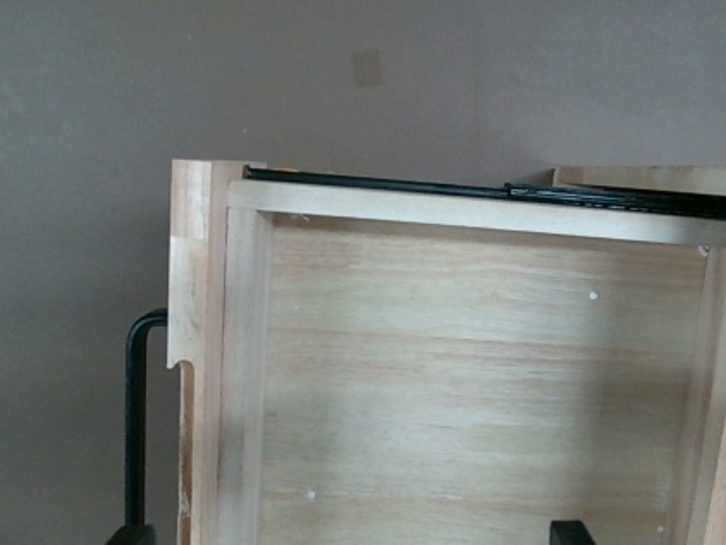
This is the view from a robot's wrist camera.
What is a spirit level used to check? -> It is used to check whether a surface is perfectly horizontal or vertical.
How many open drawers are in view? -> There is one open drawer.
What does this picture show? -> It shows a view from above of an empty, pale wooden drawer pulled open, with a dark handle on its front and a black metal slide along its side, against a grey-brown surface.
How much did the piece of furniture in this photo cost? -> Can't tell from the photo.
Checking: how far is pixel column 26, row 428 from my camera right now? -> Approximately 63.6 cm.
